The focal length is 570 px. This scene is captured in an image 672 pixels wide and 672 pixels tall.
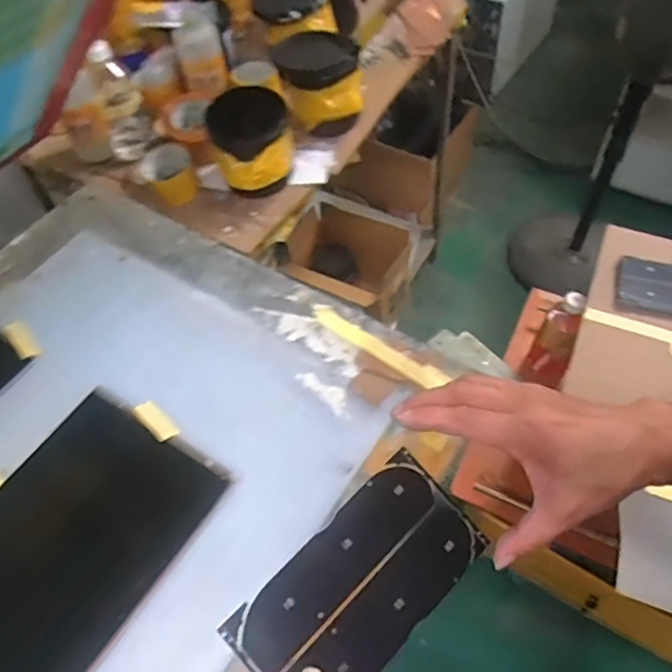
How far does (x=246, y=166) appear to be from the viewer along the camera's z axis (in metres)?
0.808

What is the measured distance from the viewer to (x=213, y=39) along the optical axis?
949mm

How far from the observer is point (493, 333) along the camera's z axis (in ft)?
5.927

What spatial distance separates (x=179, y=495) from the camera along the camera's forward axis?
3.505ft

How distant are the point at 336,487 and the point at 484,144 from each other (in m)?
1.820

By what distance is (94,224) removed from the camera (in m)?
0.841

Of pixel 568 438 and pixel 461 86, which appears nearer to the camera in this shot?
pixel 568 438

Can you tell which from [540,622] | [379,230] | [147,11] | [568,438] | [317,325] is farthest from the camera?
[379,230]

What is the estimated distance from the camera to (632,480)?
1.147 ft

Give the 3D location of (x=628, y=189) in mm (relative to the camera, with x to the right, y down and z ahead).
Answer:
(985, -495, 1912)

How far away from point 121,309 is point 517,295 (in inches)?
53.95

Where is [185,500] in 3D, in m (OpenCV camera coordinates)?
(-0.285, 0.312, 1.072)

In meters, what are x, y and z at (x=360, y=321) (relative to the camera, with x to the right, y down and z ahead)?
(0.030, -0.018, 0.703)

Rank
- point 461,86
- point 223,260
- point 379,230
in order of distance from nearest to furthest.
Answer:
1. point 223,260
2. point 379,230
3. point 461,86

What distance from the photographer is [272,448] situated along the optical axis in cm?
61.2

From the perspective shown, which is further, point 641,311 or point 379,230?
point 379,230

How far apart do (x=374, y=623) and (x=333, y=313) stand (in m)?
0.412

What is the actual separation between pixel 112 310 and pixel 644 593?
806mm

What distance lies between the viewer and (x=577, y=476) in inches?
13.76

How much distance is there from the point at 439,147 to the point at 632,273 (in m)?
0.928

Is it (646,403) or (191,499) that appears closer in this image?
(646,403)

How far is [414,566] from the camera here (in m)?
0.372

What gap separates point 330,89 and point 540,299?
56.3 centimetres
